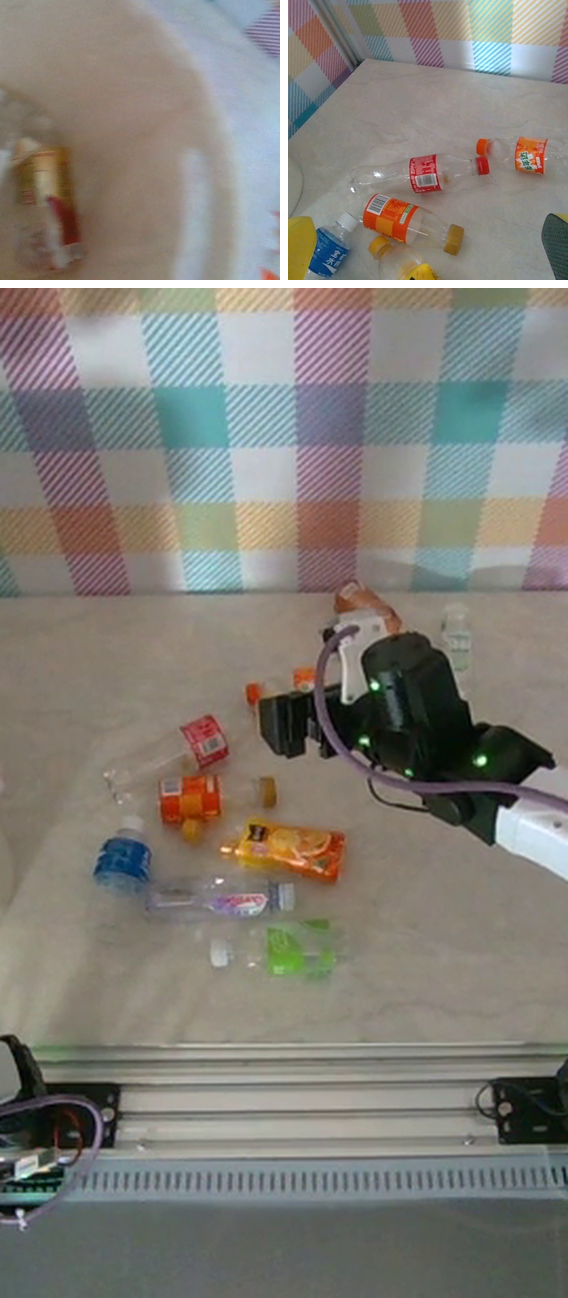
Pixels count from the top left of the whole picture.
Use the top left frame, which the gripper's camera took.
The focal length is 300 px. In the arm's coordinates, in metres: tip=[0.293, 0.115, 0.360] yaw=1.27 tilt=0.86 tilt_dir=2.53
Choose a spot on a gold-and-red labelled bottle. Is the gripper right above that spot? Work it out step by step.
Gold-and-red labelled bottle: at (43, 195)
Spot straight below the gripper: (57, 224)
Error right in the picture ~ -0.016 m
Error up in the picture ~ 0.029 m
Picture right, in the arm's axes = (cos(yaw), sin(yaw)) = (cos(1.27), sin(1.27)) = (0.296, 0.955)
Picture up, in the arm's axes = (-sin(yaw), cos(yaw)) = (-0.955, 0.296)
Move = error right * picture right + error up * picture up = -0.016 * (0.296, 0.955) + 0.029 * (-0.955, 0.296) = (-0.032, -0.007) m
New position = tip + move = (0.293, 0.115) + (-0.032, -0.007) = (0.261, 0.108) m
Length of the move = sqrt((-0.032)**2 + (-0.007)**2) = 0.033 m
Lined up (within 0.02 m)? 0.033 >= 0.02, so no
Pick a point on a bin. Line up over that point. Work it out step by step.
Bin: at (148, 81)
Spot straight below the gripper: (57, 224)
Error right in the picture ~ 0.039 m
Error up in the picture ~ 0.096 m
Picture right, in the arm's axes = (cos(yaw), sin(yaw)) = (cos(1.27), sin(1.27)) = (0.296, 0.955)
Picture up, in the arm's axes = (-sin(yaw), cos(yaw)) = (-0.955, 0.296)
Move = error right * picture right + error up * picture up = 0.039 * (0.296, 0.955) + 0.096 * (-0.955, 0.296) = (-0.080, 0.066) m
New position = tip + move = (0.293, 0.115) + (-0.080, 0.066) = (0.213, 0.181) m
Length of the move = sqrt((-0.080)**2 + 0.066**2) = 0.104 m
Lined up before the move (within 0.02 m)? 0.104 >= 0.02, so no
